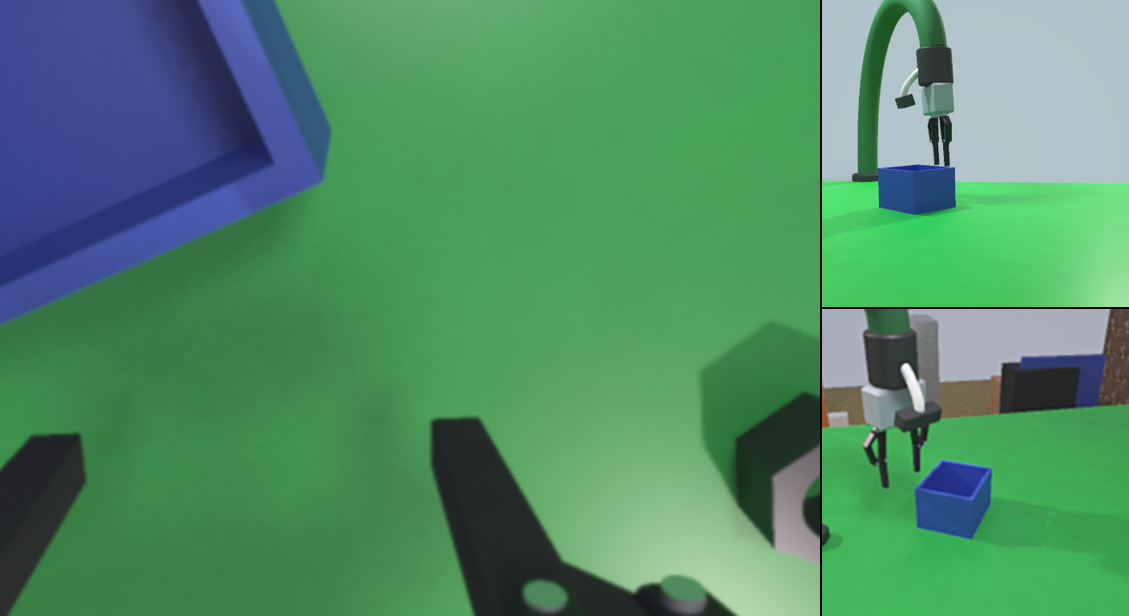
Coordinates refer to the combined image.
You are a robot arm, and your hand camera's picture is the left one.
Quick one: depth of point (429, 83)?
A) 19 centimeters
B) 11 centimeters
Answer: A
How far away from the viewer does point (398, 520) sit?
A) 23 centimeters
B) 109 centimeters
C) 50 centimeters
D) 239 centimeters
Answer: A
Compared with point (715, 577), is point (559, 102) closer to the camera?
A) Yes
B) No
Answer: A
Please tell me the depth of point (630, 565) as seen from the camera.
A) 24 centimeters
B) 11 centimeters
C) 49 centimeters
D) 5 centimeters
Answer: A
What's the depth to point (348, 488)?
A) 22 centimeters
B) 47 centimeters
C) 5 centimeters
D) 10 centimeters
Answer: A
Could you estimate how far point (681, 147) is from the camera?
A) 20 centimeters
B) 42 centimeters
C) 4 centimeters
D) 9 centimeters
Answer: A
I'd like to know the distance between point (398, 520) and point (630, 565).
A) 2 centimeters
B) 7 centimeters
C) 5 centimeters
D) 3 centimeters
Answer: B
